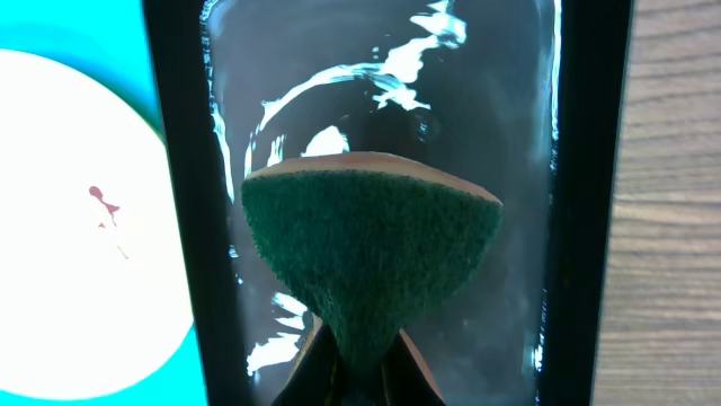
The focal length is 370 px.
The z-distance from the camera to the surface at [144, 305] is 8.2 inches.
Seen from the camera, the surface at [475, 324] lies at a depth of 8.1 inches.
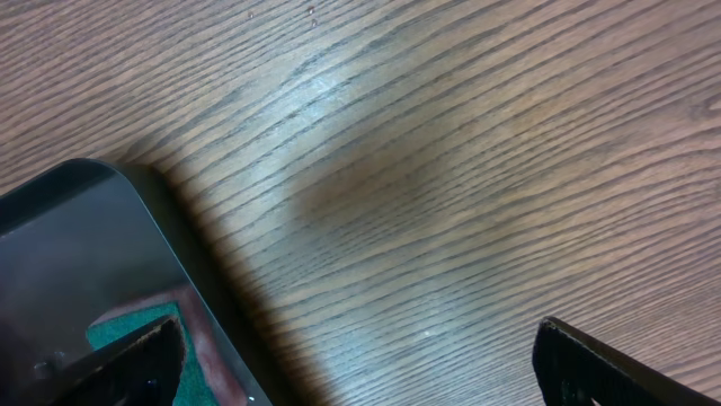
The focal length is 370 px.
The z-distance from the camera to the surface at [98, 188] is 8.2 inches.
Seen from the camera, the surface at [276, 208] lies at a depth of 8.6 inches.
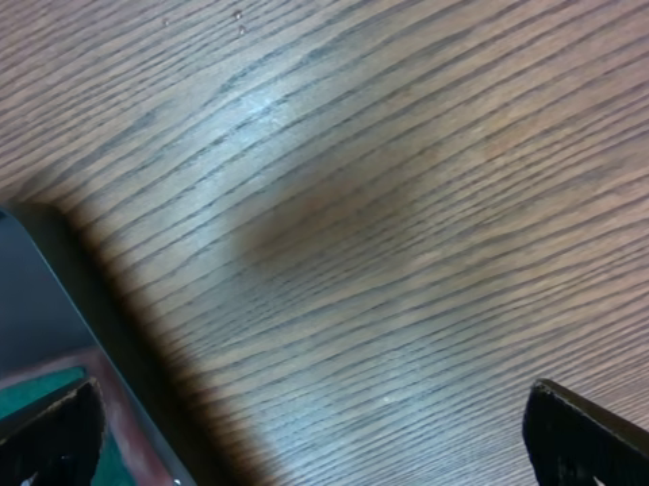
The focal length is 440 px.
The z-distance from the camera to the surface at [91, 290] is 7.9 inches.
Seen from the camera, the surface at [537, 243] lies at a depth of 8.7 inches.
